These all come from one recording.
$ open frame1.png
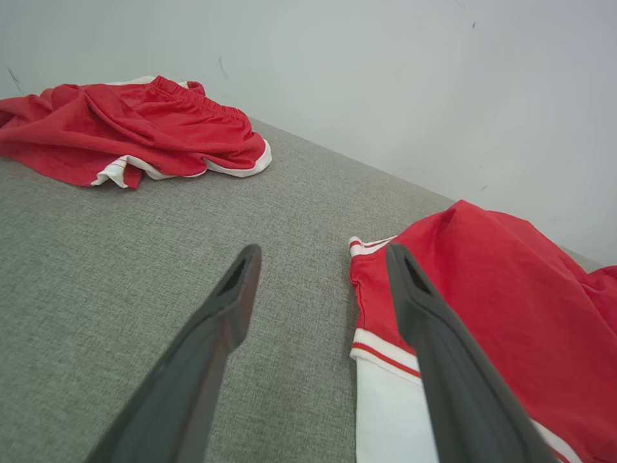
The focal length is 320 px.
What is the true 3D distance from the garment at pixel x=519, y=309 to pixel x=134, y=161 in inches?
11.4
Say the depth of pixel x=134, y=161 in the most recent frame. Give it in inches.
8.8
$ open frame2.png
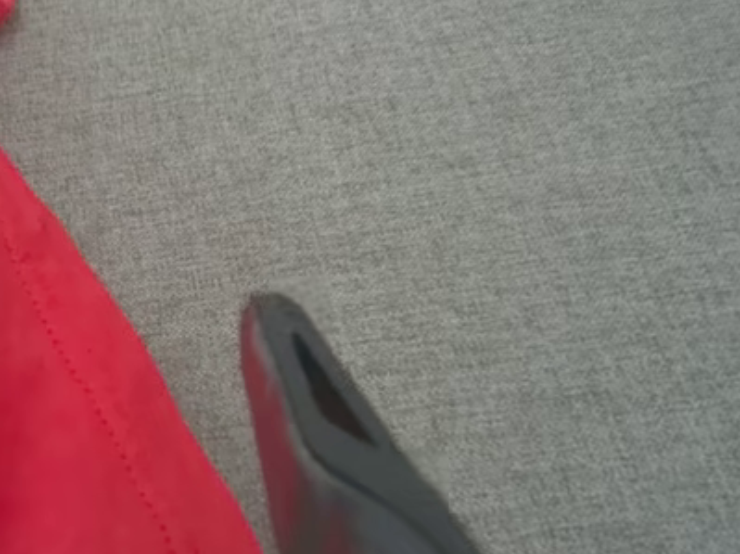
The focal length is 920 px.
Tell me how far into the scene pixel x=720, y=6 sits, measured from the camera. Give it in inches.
8.9
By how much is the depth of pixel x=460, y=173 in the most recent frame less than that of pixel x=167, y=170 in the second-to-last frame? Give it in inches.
1.7
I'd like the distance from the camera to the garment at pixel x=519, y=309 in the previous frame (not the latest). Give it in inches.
8.3
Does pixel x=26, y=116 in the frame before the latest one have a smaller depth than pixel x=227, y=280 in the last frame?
Nope.
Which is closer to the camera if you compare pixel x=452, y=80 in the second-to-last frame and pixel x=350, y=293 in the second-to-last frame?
pixel x=350, y=293 in the second-to-last frame
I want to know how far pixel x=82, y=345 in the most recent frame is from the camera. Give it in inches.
5.8
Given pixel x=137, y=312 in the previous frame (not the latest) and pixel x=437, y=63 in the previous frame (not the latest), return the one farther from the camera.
pixel x=437, y=63 in the previous frame (not the latest)
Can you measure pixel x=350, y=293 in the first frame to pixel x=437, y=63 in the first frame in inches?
19.0
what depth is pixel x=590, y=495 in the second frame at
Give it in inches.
6.4
